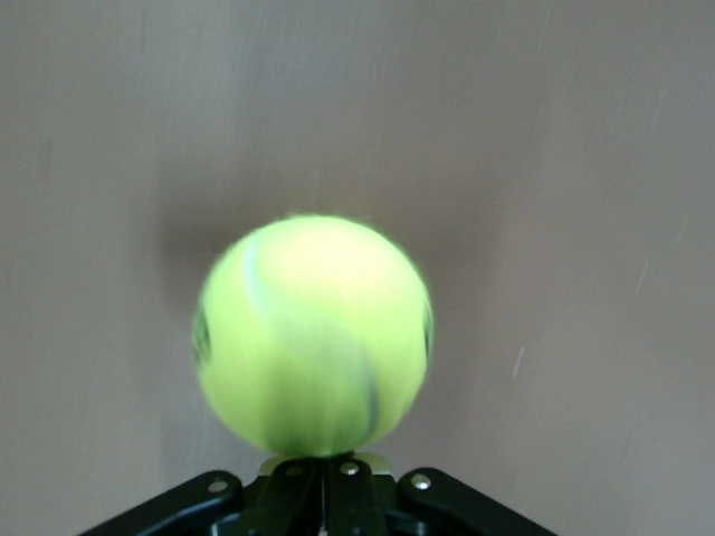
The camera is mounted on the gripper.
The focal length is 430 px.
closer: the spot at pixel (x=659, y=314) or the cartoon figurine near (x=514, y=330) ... Can't see any cartoon figurine
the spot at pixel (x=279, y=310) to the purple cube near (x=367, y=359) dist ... Not in frame
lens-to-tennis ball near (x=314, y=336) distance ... 0.124m
